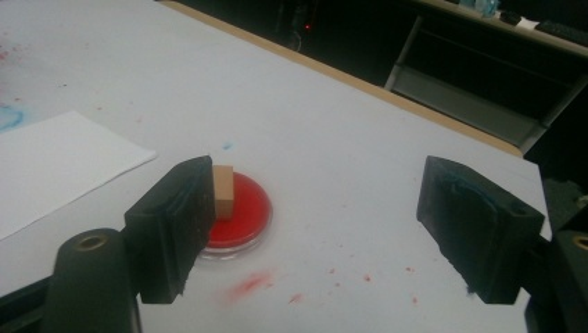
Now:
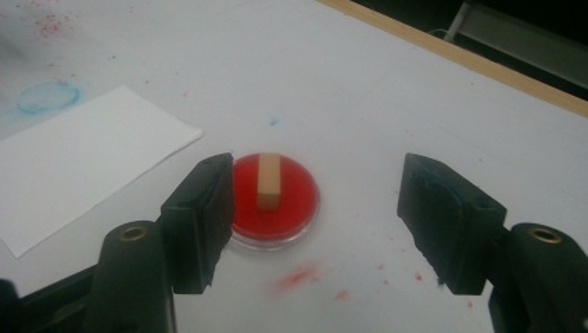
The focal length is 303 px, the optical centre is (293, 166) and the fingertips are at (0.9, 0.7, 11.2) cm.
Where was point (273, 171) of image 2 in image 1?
[229, 182]
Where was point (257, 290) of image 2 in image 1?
[210, 298]
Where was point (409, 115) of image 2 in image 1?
[351, 142]
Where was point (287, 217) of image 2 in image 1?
[241, 226]
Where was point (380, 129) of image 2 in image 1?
[326, 153]
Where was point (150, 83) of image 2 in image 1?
[103, 110]
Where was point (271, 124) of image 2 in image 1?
[224, 148]
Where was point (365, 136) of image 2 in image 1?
[312, 158]
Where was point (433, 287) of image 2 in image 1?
[382, 288]
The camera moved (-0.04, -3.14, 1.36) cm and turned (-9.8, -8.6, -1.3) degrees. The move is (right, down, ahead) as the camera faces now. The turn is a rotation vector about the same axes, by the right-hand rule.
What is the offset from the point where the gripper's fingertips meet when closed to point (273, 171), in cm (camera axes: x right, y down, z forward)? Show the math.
Same point in image 1: (229, 182)
Lens distortion: small
Without the rotation = (229, 182) rotated by (9.8, 8.6, 1.3) degrees = (275, 129)
Parallax in y = 129 - 171 = -42 px
Pixels from centre = 129 - 166 = -37 px
Depth = (focal length * move down - pixels from centre * move ahead) / parallax = (303 * (-3.14) - (-37) * 1.36) / (-42) = (-951.42 - (-50.32)) / (-42) = -901.1 / (-42) = 21.5 cm
Right of the camera = (x - centre x) * depth / focal length = (273 - 293) * 21.5 / 303 = -1.4 cm
Down from the camera = (y - centre y) * depth / focal length = (171 - 166) * 21.5 / 303 = 0.4 cm
Offset = (right, down, depth) - fingertips = (-1.4, 0.4, 21.5) - (0.9, 0.7, 11.2) = (-2.3, -0.3, 10.3) cm
Between the fingers? no
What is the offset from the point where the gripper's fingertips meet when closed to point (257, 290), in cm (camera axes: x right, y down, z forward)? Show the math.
Same point in image 1: (210, 298)
Lens distortion: small
Without the rotation = (210, 298) rotated by (9.8, 8.6, 1.3) degrees = (258, 236)
Parallax in y = 236 - 290 = -54 px
Pixels from centre = 236 - 166 = 70 px
Depth = (focal length * move down - pixels from centre * move ahead) / parallax = (303 * (-3.14) - 70 * 1.36) / (-54) = (-951.42 - 95.2) / (-54) = -1046.62 / (-54) = 19.4 cm
Right of the camera = (x - centre x) * depth / focal length = (257 - 293) * 19.4 / 303 = -2.3 cm
Down from the camera = (y - centre y) * depth / focal length = (290 - 166) * 19.4 / 303 = 7.9 cm
Offset = (right, down, depth) - fingertips = (-2.3, 7.9, 19.4) - (0.9, 0.7, 11.2) = (-3.2, 7.2, 8.2) cm
Between the fingers? no
